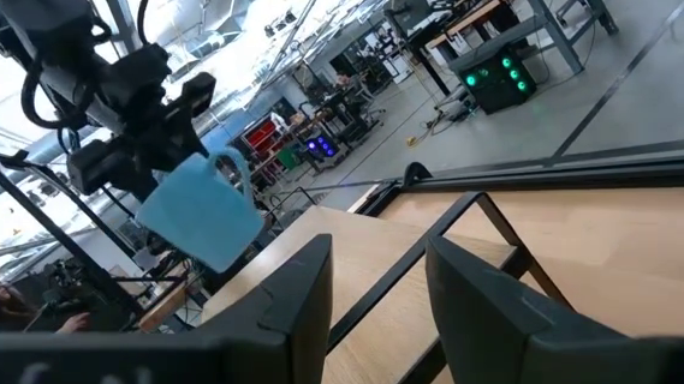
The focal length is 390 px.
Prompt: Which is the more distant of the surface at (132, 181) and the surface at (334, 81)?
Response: surface at (334, 81)

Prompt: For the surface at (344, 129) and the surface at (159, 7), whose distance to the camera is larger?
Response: surface at (344, 129)

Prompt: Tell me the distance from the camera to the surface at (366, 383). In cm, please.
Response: 17.1

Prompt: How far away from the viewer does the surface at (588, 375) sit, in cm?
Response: 4.7

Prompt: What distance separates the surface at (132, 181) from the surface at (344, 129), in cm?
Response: 442.8

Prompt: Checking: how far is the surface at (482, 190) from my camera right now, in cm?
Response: 56.6

